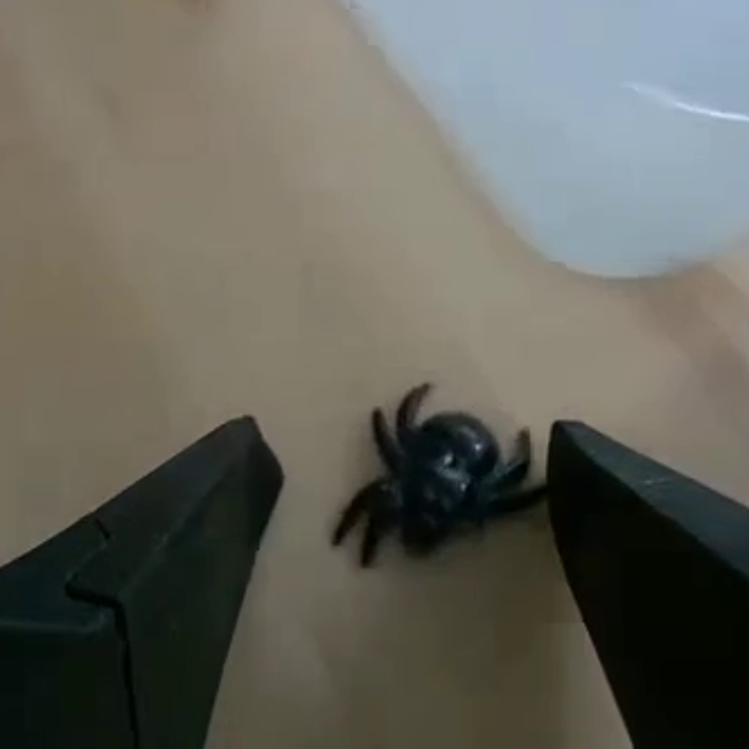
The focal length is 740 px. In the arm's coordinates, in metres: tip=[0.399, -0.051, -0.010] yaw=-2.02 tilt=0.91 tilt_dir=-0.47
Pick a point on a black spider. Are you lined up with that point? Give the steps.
Black spider: at (434, 474)
Where the gripper would land if lowered straight down: (412, 464)
Error right in the picture ≈ 0.003 m
Error up in the picture ≈ -0.002 m
Picture right, in the arm's axes = (cos(yaw), sin(yaw)) = (cos(-2.02), sin(-2.02)) = (-0.434, -0.901)
Picture up, in the arm's axes = (-sin(yaw), cos(yaw)) = (0.901, -0.434)
Move = error right × picture right + error up × picture up = 0.003 × (-0.434, -0.901) + (-0.002) × (0.901, -0.434) = (-0.003, -0.002) m
New position = tip + move = (0.399, -0.051) + (-0.003, -0.002) = (0.396, -0.053) m
Length of the move = √((-0.003)² + (-0.002)²) = 0.004 m
Lined up (within 0.02 m)? 0.004 < 0.02, so yes
